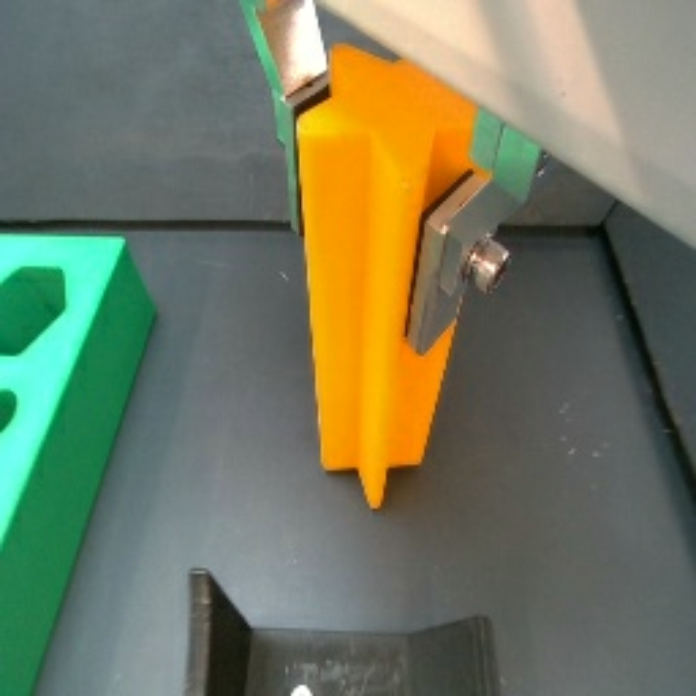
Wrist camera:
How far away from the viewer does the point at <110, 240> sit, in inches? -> 9.9
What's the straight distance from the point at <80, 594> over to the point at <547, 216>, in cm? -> 33.4
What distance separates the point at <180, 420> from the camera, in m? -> 0.252
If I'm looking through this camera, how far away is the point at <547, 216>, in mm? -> 302
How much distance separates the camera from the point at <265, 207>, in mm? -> 316
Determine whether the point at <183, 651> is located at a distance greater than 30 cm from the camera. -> nope
